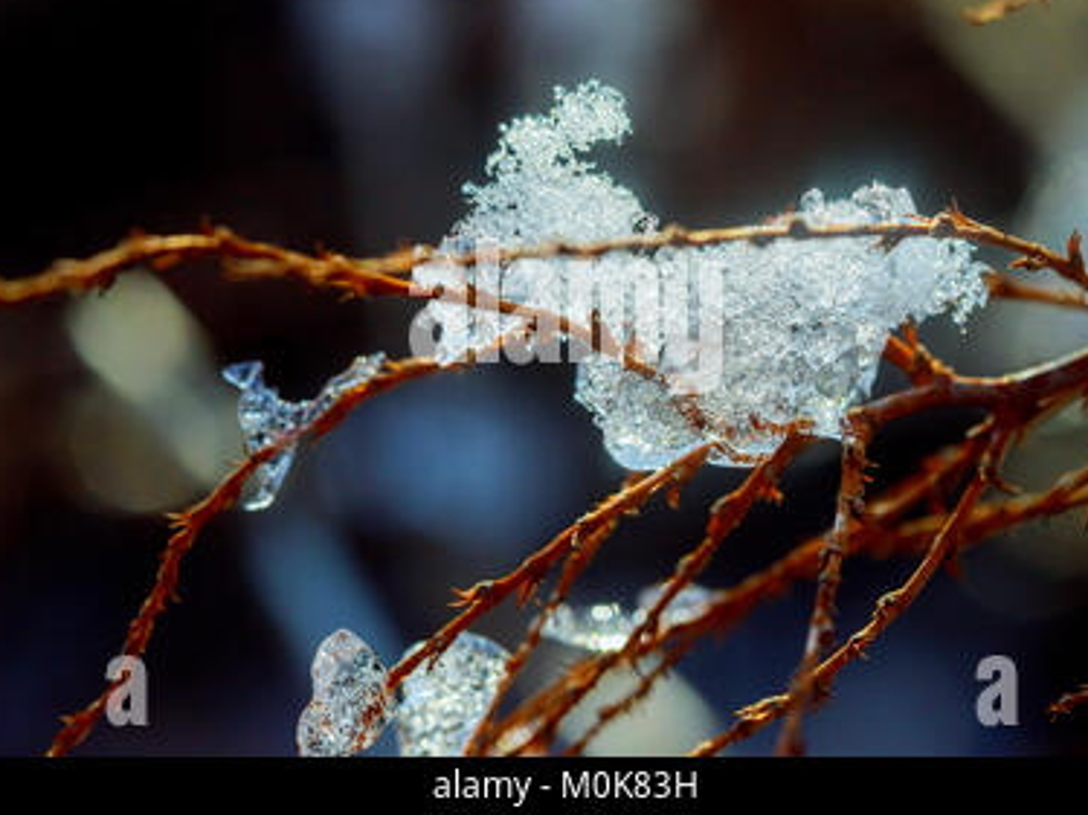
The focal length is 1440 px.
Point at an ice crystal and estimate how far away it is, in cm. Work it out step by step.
Location: (657, 297)
Opposite edges: (442, 245), (958, 320)
Size in the image = √((958 - 442)² + (320 - 245)²) = 521 px
Physical size ≈ 4.0 cm
Depth = focal length × physical size / size in the image = 1440 × 4.0 / 521 = 11.1 cm
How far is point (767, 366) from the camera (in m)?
0.11
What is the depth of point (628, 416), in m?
0.11
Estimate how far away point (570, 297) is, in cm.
11.0
